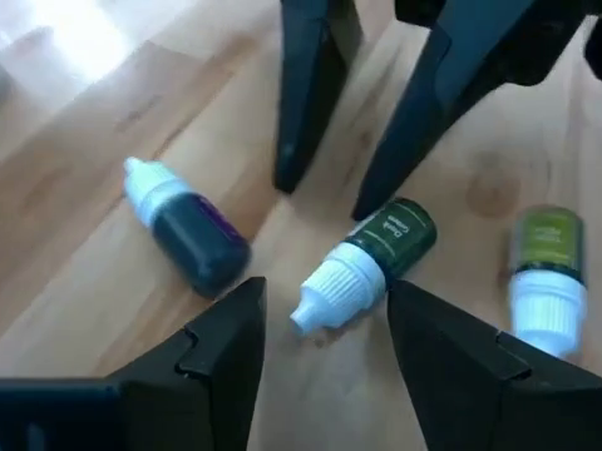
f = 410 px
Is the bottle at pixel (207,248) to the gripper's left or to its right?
left
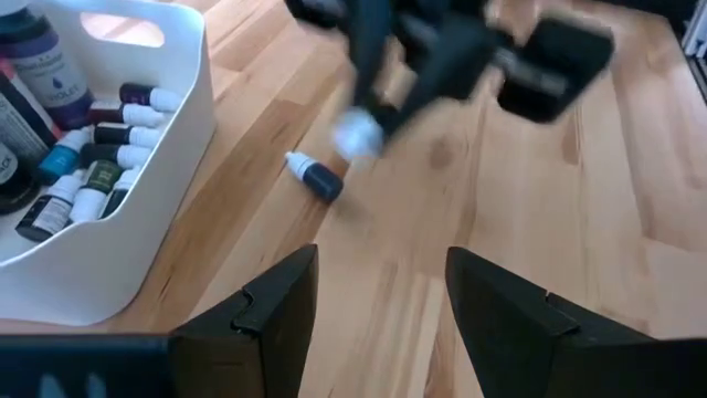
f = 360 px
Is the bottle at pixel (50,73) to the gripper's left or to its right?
left
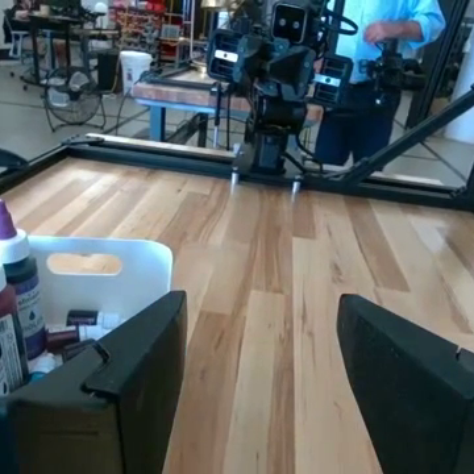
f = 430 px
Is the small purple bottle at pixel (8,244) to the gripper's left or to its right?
left
